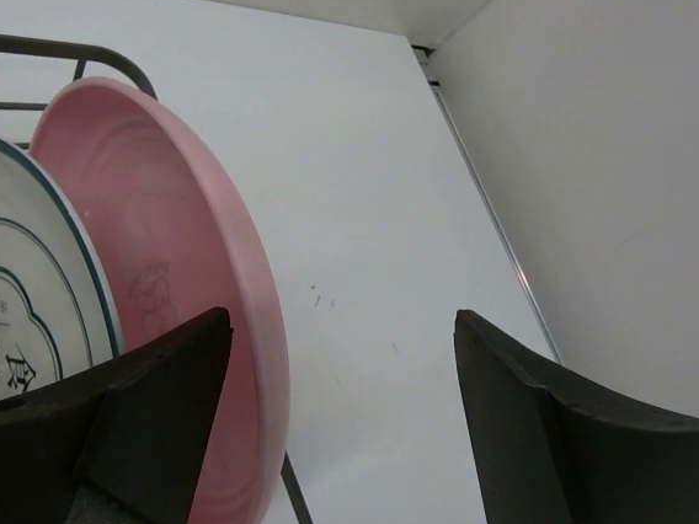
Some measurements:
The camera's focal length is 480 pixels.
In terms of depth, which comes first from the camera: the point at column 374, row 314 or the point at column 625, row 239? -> the point at column 374, row 314
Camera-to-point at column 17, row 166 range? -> about 6 in
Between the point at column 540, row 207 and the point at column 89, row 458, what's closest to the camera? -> the point at column 89, row 458
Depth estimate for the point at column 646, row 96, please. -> about 20 in
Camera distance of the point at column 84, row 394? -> about 3 in
